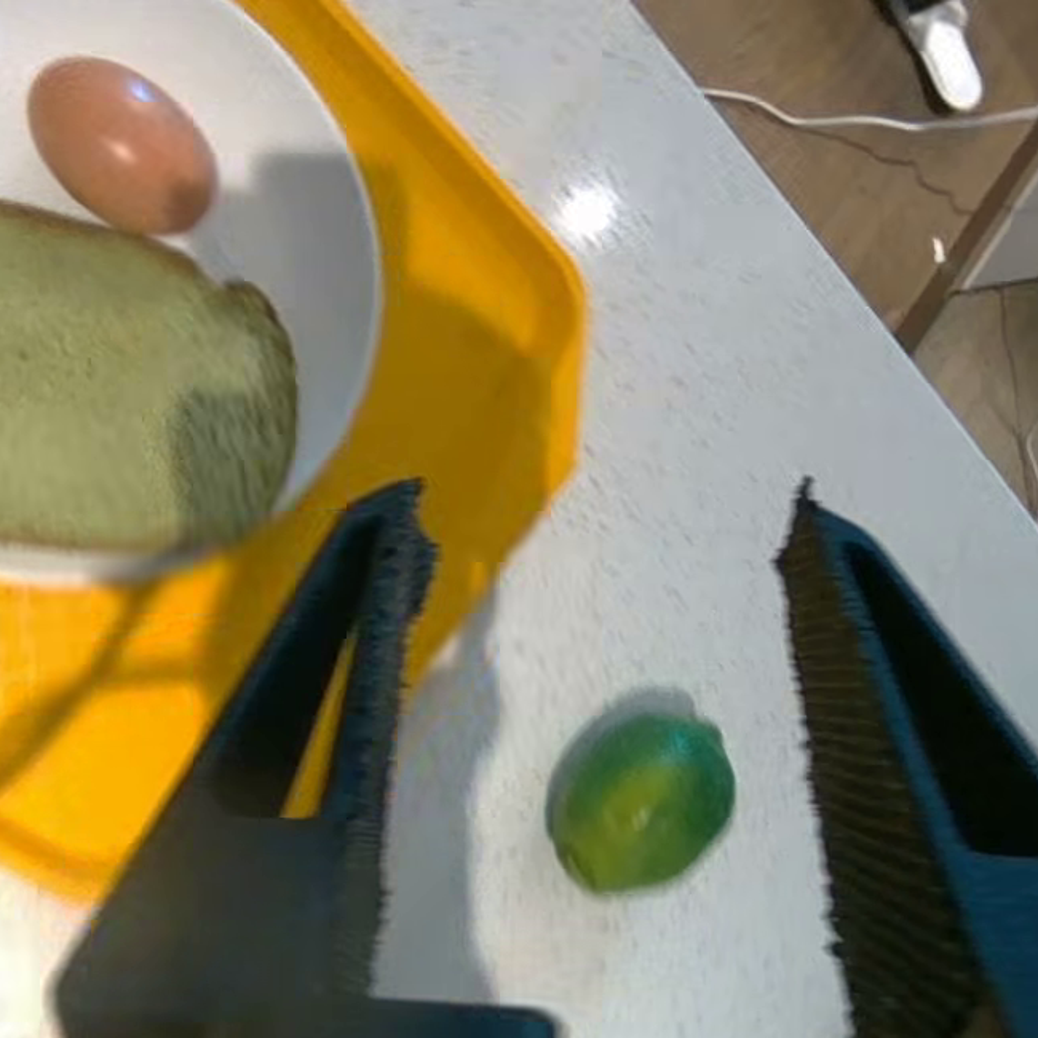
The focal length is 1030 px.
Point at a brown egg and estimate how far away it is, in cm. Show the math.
Location: (120, 141)
Edges: (76, 197), (163, 93)
Apparent size = √((163 − 76)² + (197 − 93)²) = 136 px
True size ≈ 4.0 cm
Distance from the camera = focal length × true size / apparent size = 1030 × 4.0 / 136 = 30.3 cm
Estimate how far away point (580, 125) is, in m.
0.415
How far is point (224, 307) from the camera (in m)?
0.332
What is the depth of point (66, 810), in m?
0.356
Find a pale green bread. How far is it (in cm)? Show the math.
Location: (63, 377)
Edges: (51, 545), (75, 220)
Apparent size = √((75 − 51)² + (545 − 220)²) = 326 px
True size ≈ 9.9 cm
Distance from the camera = focal length × true size / apparent size = 1030 × 9.9 / 326 = 31.3 cm
